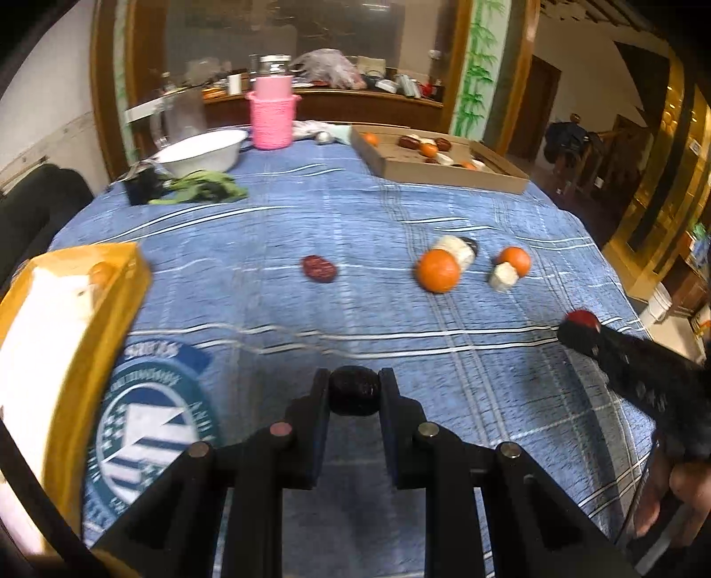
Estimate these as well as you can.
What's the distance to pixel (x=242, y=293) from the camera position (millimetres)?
198 mm

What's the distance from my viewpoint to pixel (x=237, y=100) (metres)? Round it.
0.64 m

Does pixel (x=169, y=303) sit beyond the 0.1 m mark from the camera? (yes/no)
Yes

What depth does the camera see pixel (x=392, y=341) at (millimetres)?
185 mm

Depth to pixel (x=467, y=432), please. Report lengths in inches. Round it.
6 in

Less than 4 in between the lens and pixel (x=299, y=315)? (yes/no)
No

